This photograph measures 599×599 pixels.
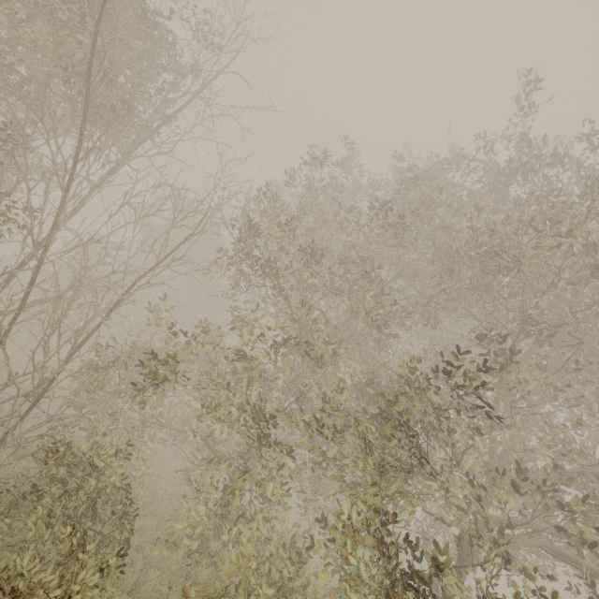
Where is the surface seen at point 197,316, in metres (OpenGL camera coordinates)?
(-7.28, -1.23, -21.28)

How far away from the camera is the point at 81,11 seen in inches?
224

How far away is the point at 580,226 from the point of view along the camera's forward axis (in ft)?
17.0

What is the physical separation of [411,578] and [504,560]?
168cm

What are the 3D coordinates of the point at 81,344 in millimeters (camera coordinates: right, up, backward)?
(-4524, -944, -6227)

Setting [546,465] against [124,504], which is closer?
[124,504]

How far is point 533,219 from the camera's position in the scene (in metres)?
5.28

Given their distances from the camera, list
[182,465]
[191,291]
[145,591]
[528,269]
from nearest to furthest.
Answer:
1. [528,269]
2. [145,591]
3. [182,465]
4. [191,291]

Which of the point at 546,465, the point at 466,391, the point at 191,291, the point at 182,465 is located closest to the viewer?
the point at 466,391

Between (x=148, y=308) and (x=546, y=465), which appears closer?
(x=148, y=308)

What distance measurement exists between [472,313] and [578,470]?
4.17m

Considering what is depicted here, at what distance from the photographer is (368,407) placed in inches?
297

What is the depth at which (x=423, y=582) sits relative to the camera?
3.68 meters

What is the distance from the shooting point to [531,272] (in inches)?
229

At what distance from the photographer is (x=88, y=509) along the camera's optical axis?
6207 mm

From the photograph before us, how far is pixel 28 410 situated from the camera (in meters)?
5.74

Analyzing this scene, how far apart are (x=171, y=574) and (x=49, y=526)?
386 cm

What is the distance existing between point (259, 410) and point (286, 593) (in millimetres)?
3043

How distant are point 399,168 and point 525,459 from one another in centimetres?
1039

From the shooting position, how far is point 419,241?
24.8 ft

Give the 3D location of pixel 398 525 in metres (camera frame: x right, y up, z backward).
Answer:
(6.21, -14.21, -18.83)

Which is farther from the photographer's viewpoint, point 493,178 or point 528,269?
point 493,178

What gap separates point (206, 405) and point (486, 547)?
5.65 metres
